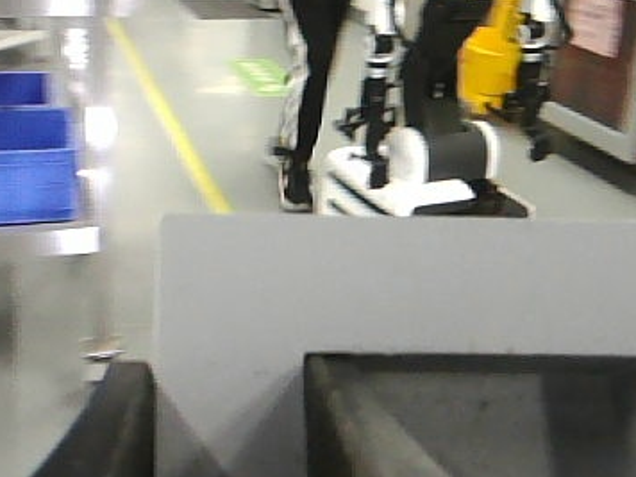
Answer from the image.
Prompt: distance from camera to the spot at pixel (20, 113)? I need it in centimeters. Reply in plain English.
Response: The camera is separated from the spot at pixel (20, 113) by 198.3 cm.

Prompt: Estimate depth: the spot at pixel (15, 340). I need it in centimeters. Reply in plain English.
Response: As far as I can tell, the spot at pixel (15, 340) is 209.9 cm from the camera.

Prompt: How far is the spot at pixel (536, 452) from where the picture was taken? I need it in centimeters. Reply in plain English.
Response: The spot at pixel (536, 452) sits 13.8 cm from the camera.

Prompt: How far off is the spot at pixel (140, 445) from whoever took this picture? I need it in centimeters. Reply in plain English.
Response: The spot at pixel (140, 445) appears at a camera distance of 9.8 cm.

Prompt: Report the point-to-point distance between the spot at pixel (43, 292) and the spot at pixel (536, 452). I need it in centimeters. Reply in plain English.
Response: The distance from the spot at pixel (43, 292) to the spot at pixel (536, 452) is 232.2 cm.

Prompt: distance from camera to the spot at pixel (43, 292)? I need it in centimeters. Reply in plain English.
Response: From the viewpoint of this photo, the spot at pixel (43, 292) is 232.7 cm away.

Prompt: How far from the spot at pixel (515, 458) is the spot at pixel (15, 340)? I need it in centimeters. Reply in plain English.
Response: Measured point to point, the spot at pixel (15, 340) and the spot at pixel (515, 458) are 211.5 cm apart.

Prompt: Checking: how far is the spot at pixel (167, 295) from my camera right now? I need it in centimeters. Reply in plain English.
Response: The camera sees the spot at pixel (167, 295) at a depth of 13.3 cm.

